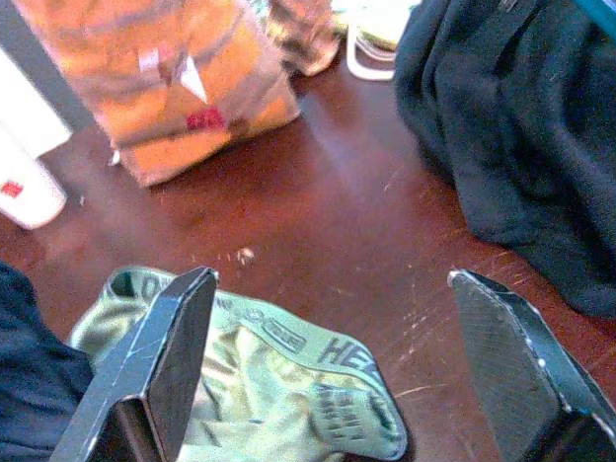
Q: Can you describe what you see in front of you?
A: I see a dark reddish-brown surface with several pieces of fabric lying on it, including a pale green one with a lettered band between my gripper's fingers. Dark cloth lies at the left and right edges. An orange patterned bag-like item and a white object are towards the back.
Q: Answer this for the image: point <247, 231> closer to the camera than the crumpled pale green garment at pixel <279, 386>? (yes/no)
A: no
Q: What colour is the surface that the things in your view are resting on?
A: It is a dark reddish brown.
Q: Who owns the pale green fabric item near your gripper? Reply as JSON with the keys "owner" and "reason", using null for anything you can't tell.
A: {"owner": null, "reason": "The photo doesn't show who the fabric item belongs to."}
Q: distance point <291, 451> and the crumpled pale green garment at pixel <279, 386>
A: 2.0in
